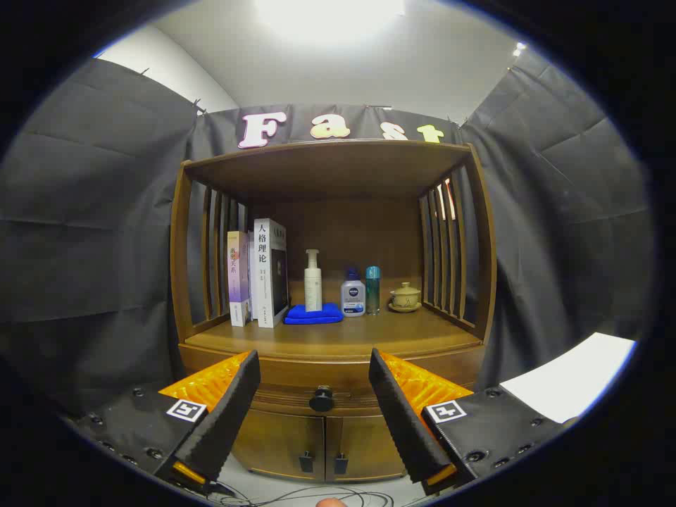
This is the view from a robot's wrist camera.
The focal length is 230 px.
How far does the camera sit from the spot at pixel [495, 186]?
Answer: Approximately 111.8 centimeters
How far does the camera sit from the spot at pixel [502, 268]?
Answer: Approximately 90.9 centimeters
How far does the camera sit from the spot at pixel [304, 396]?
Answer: Approximately 30.6 centimeters
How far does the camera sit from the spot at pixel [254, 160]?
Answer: Approximately 38.7 centimeters
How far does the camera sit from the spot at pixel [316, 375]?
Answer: Approximately 30.7 centimeters
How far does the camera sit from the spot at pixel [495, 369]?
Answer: Approximately 81.9 centimeters
